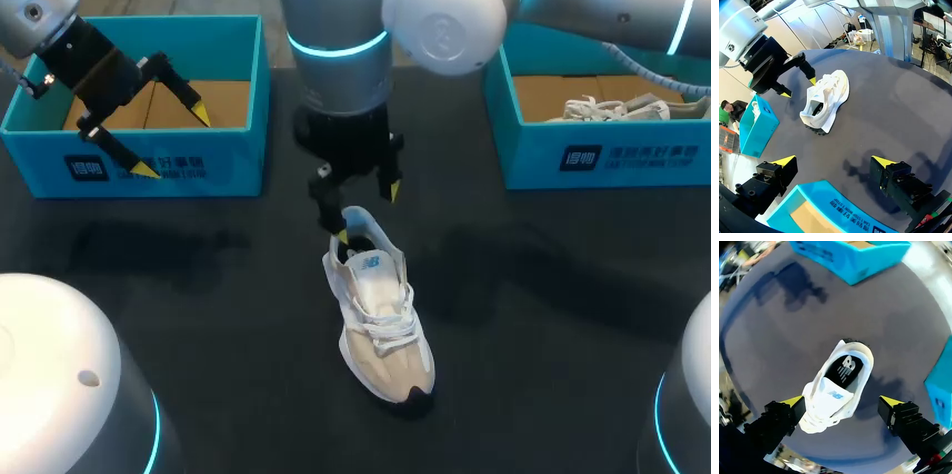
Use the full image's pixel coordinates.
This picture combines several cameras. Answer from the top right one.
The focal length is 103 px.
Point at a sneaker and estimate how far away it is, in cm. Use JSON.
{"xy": [826, 99], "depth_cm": 33.0}
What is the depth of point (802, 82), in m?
0.61
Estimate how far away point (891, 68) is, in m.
0.39
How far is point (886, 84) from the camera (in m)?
0.37
